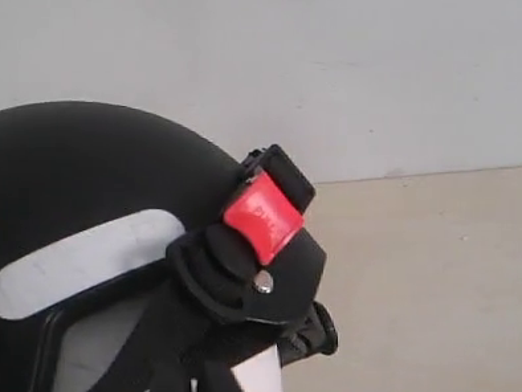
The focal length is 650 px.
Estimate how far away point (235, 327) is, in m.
0.209
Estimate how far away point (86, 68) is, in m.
0.710
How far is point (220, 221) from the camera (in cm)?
21.2
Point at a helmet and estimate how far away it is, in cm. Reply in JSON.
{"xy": [37, 338], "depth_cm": 18.8}
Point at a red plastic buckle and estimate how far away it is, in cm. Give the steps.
Pixel: (261, 215)
Edges: (242, 194), (287, 244)
Span in pixels = sqrt((287 - 242)**2 + (244 - 194)**2) = 67 px
Physical span ~ 2.4 cm
Distance from the camera = focal length * physical span / span in pixels = 650 * 2.4 / 67 = 23.3 cm
